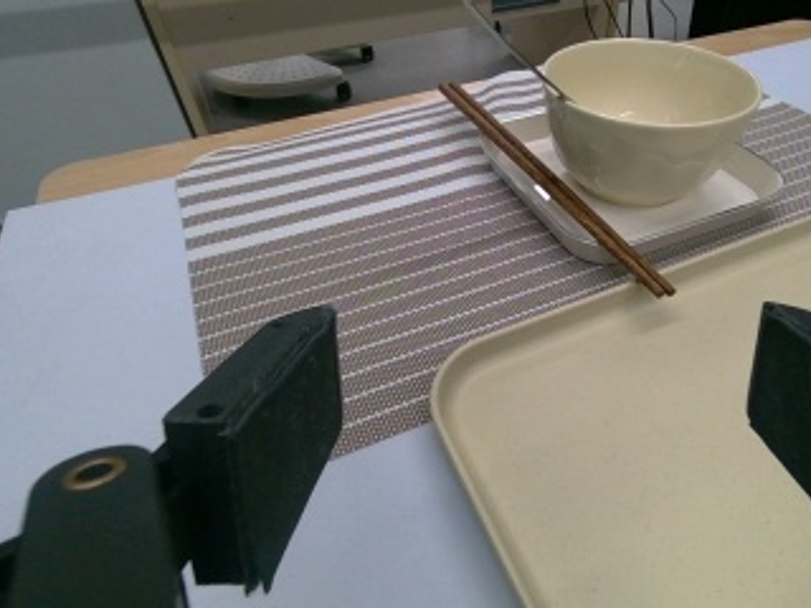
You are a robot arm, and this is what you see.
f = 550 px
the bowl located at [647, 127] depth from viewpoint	26.6 cm
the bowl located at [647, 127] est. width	10.1 cm
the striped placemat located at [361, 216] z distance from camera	32.8 cm
